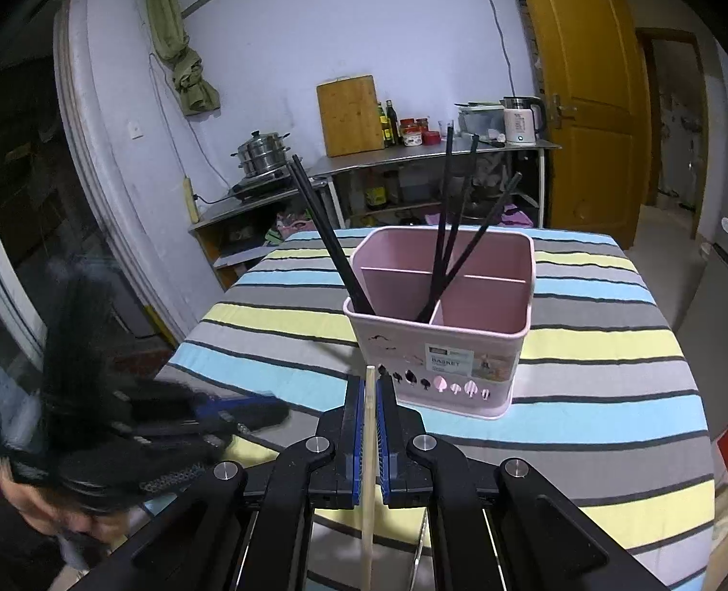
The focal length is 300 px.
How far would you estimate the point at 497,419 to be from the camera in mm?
235

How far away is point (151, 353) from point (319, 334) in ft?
5.70

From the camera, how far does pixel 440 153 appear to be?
3.700ft

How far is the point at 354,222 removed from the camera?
1629 millimetres

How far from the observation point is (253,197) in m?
1.27

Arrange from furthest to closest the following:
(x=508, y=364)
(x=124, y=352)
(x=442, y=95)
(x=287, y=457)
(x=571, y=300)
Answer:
(x=124, y=352) → (x=442, y=95) → (x=571, y=300) → (x=508, y=364) → (x=287, y=457)

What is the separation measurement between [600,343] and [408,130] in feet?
4.76

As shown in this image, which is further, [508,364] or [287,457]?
[508,364]

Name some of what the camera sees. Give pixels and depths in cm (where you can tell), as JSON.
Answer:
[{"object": "pale wooden chopstick", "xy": [369, 469]}, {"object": "pink holder", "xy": [465, 344], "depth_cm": 20.0}, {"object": "striped tabletop", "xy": [608, 344], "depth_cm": 24.9}, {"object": "leaning black chopsticks", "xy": [440, 249], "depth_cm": 20.4}]

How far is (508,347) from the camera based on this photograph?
0.18 metres

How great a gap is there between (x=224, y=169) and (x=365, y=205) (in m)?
0.90

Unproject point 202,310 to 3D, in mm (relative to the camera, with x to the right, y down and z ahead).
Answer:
(-829, 69, 1362)

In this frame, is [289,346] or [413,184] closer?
[289,346]

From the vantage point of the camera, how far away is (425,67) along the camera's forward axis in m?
1.23

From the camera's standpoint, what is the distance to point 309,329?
0.40 meters

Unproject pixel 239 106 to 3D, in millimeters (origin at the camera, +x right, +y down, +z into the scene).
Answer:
(-715, -1100, 1343)

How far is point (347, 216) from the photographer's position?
5.110 ft

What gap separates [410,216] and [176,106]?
1.52 meters
